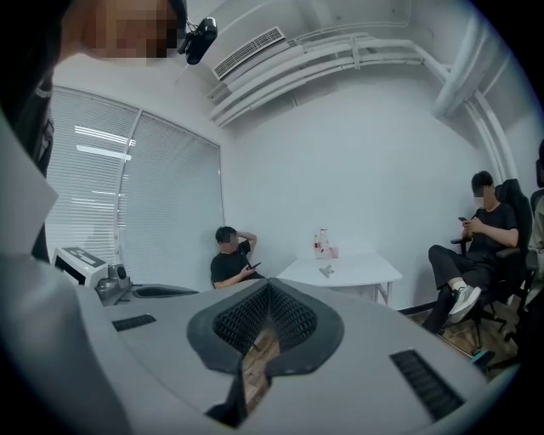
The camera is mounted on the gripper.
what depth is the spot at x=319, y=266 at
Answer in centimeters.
102 centimeters
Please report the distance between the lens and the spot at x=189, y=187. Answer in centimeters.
131 centimeters
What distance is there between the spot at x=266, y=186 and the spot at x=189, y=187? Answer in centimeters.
93 centimeters
